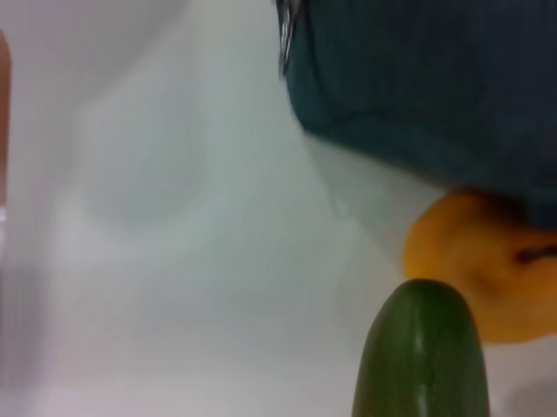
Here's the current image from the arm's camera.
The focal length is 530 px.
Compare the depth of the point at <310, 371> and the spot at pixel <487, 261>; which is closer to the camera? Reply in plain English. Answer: Looking at the point at <310, 371> and the spot at pixel <487, 261>, the camera sits closer to the spot at pixel <487, 261>.
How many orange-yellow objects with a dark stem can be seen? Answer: There is one.
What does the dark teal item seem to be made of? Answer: It seems to be made of fabric.
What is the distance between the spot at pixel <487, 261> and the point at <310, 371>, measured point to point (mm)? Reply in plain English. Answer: The segment joining the spot at pixel <487, 261> and the point at <310, 371> has a length of 97 mm.
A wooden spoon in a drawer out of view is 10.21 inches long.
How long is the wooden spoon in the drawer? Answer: 10.21 inches
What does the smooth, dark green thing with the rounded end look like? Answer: A cucumber or similar vegetable
